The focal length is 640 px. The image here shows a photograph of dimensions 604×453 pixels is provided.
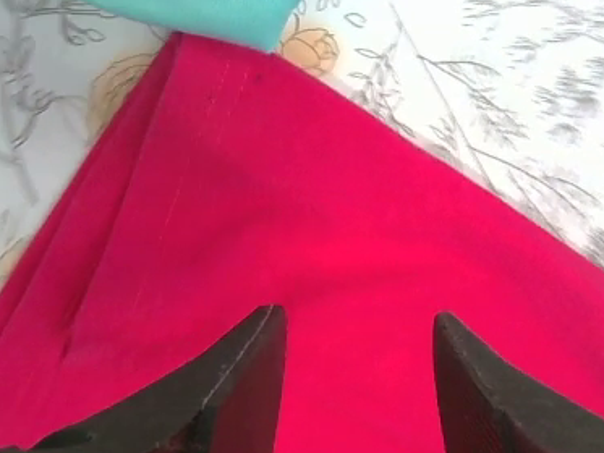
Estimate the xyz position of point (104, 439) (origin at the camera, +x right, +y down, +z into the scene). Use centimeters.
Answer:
(-2.3, 2.5, 7.5)

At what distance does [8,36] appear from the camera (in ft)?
0.65

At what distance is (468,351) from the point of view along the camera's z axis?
11.0 centimetres

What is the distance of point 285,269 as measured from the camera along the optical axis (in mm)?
238

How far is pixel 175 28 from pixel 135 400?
12.7cm

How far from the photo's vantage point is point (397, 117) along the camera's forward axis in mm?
231

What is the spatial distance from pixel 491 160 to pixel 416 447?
126 mm

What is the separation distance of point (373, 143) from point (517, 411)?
0.16 m

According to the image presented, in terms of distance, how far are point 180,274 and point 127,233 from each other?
0.076ft

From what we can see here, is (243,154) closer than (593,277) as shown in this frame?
Yes

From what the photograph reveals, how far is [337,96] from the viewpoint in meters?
0.22

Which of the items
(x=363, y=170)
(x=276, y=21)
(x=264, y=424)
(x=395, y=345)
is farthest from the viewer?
(x=395, y=345)

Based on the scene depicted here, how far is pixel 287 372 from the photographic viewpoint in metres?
0.25

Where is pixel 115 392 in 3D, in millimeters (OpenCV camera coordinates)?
(-67, 60, 233)

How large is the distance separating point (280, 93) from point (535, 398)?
0.506 feet

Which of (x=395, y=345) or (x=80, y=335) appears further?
(x=395, y=345)

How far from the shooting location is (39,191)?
21.2 centimetres

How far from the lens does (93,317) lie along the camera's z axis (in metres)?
0.22

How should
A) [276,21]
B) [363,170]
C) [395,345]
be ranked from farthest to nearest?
[395,345]
[363,170]
[276,21]

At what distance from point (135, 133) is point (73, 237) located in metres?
0.04

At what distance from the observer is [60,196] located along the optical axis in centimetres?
21.3

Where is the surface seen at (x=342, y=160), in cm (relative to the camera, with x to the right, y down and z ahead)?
(1.5, -2.3, 22.8)
